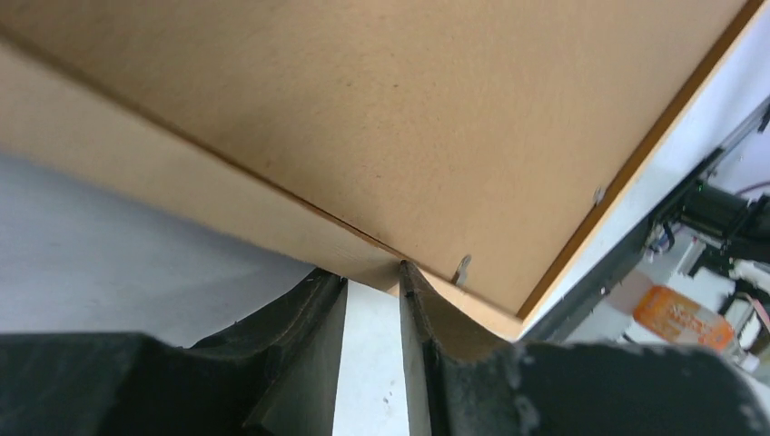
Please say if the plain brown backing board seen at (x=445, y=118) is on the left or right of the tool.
right
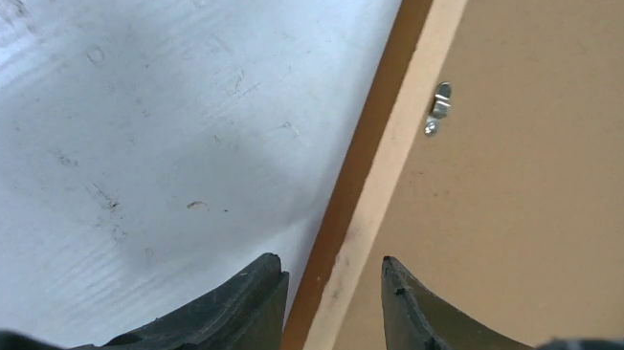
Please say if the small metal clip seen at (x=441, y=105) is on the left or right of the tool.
right
